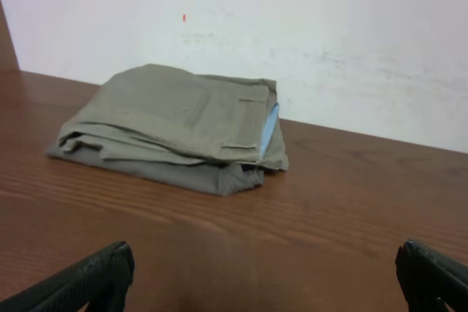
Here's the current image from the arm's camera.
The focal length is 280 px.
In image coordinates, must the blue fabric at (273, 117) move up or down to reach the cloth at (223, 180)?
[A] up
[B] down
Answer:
[B]
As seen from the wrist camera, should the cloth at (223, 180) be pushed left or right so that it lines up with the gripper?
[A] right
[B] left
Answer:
[A]
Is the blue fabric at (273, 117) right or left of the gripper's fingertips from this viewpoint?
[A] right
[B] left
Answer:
[A]
